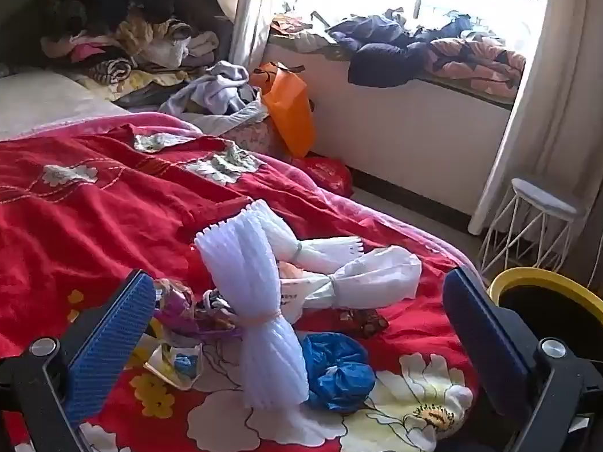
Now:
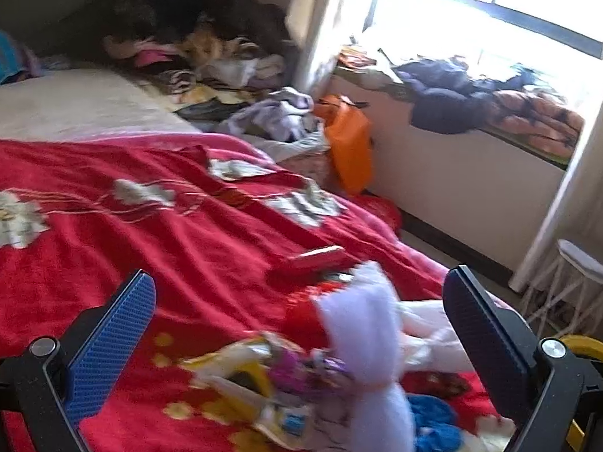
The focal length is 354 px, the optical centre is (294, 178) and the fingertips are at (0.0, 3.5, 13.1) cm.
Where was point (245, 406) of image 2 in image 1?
[144, 351]
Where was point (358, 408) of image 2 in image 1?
[246, 345]
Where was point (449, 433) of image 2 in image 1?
[356, 372]
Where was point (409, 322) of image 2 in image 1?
[311, 259]
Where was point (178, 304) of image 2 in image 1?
[87, 263]
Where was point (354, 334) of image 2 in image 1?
[230, 268]
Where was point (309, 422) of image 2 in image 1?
[201, 362]
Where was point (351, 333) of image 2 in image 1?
[227, 268]
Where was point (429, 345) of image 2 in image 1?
[330, 280]
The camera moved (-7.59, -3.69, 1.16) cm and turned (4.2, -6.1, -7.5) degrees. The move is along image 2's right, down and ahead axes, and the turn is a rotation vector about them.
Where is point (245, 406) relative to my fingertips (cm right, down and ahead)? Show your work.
In image 1: (144, 351)
Lens distortion: too large to triangulate
Depth ≈ 22.8 cm
Right of the camera ≈ -3.8 cm
Down from the camera ≈ 17.5 cm
From the fingertips = (right, down, depth) − fingertips = (-3.8, 17.5, 22.8) − (0.0, 3.5, 13.1) = (-3.8, 14.0, 9.7) cm
Is that point where the fingertips would close? no
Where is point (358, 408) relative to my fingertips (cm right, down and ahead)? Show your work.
In image 1: (246, 345)
Lens distortion: too large to triangulate
Depth ≈ 21.2 cm
Right of the camera ≈ 4.6 cm
Down from the camera ≈ 16.5 cm
From the fingertips = (right, down, depth) − fingertips = (4.6, 16.5, 21.2) − (0.0, 3.5, 13.1) = (4.6, 13.0, 8.1) cm
Is that point where the fingertips would close? no
